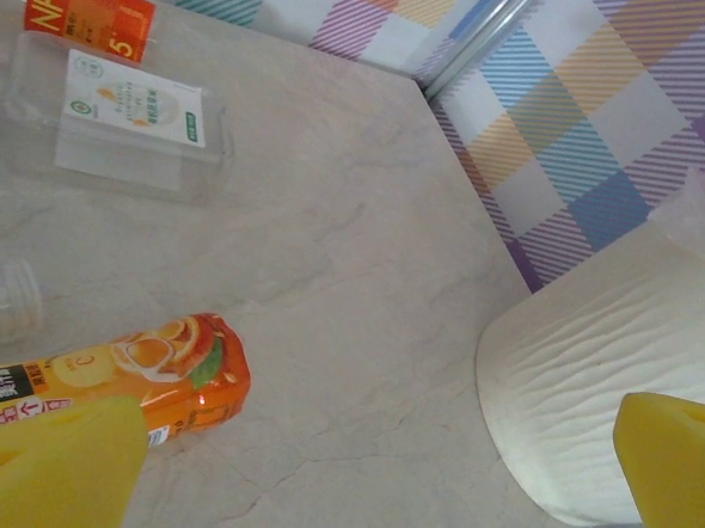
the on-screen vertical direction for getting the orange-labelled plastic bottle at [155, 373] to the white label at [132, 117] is up
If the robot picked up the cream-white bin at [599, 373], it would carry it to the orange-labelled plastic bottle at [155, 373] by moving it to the left in the frame.
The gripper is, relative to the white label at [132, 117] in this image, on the right.
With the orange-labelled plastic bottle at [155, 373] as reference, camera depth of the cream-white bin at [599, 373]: farther.
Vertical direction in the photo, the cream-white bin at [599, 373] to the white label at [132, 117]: up.
